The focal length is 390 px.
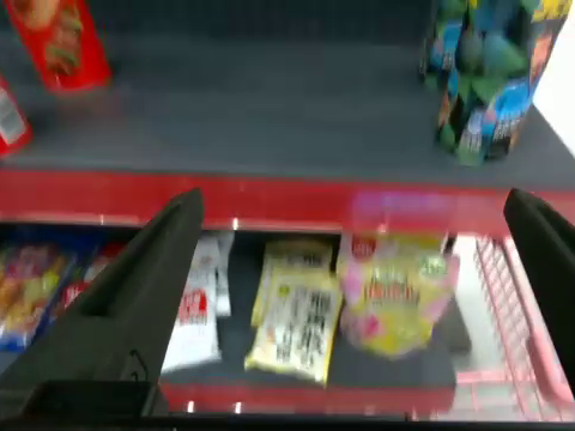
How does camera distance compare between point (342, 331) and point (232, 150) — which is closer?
point (232, 150)

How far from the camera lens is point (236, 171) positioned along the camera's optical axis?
0.315 metres

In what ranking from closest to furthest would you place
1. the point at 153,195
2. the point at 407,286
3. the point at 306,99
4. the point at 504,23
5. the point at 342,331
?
the point at 504,23 < the point at 153,195 < the point at 306,99 < the point at 407,286 < the point at 342,331

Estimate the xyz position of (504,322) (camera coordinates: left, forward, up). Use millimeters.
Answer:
(-301, 520, -149)

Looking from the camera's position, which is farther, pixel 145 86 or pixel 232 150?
pixel 145 86

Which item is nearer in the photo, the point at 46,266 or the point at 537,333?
the point at 537,333

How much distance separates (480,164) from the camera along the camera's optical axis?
318 millimetres

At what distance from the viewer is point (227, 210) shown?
32.2cm

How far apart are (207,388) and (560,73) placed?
3093mm

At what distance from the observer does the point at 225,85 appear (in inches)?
17.19

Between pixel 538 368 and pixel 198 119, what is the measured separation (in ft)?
1.474

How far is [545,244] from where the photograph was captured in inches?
3.89

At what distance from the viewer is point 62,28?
39.2 cm

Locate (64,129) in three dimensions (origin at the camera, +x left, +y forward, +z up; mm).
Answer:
(199, 368, 77)

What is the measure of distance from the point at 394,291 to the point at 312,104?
0.312m

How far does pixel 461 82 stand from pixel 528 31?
54 mm

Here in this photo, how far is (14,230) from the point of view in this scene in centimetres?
81.3

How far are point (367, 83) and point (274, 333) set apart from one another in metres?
0.419

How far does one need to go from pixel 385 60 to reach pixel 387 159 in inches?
9.11

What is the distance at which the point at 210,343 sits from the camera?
65.2 centimetres

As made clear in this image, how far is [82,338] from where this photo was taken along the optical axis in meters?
0.076

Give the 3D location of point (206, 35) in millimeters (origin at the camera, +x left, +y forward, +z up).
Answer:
(109, 545, 245)

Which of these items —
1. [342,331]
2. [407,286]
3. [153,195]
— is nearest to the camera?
[153,195]
